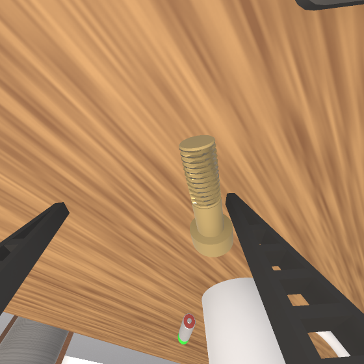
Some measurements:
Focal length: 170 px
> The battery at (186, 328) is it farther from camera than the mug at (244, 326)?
yes
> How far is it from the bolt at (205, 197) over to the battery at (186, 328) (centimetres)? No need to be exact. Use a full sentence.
The 3D distance between the bolt at (205, 197) and the battery at (186, 328) comes to 18 cm.
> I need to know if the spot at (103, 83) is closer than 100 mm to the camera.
yes
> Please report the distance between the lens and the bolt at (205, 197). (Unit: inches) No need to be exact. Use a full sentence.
The camera sees the bolt at (205, 197) at a depth of 3 in.
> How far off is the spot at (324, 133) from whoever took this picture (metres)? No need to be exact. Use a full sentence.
The z-distance from the camera to the spot at (324, 133) is 0.08 m.
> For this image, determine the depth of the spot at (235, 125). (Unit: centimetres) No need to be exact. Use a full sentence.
The spot at (235, 125) appears at a camera distance of 8 cm.
